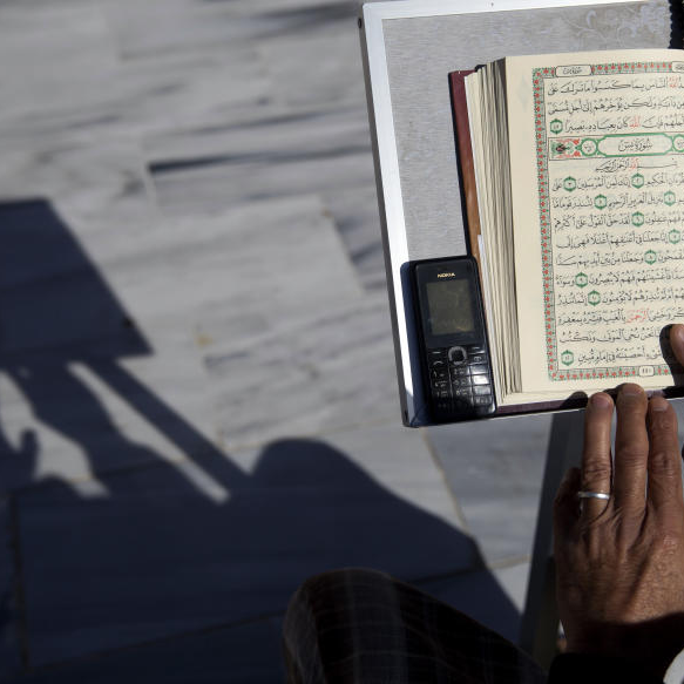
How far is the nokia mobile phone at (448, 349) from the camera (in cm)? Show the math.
Edges: (441, 258), (463, 420)
Physical size across the view: about 15.5 cm
Size in the image = sqrt((463 - 441)^2 + (420 - 258)^2) = 163 px
Focal length: about 820 px
Distance from the camera = focal length * physical size / size in the image = 820 * 15.5 / 163 = 78.0 cm
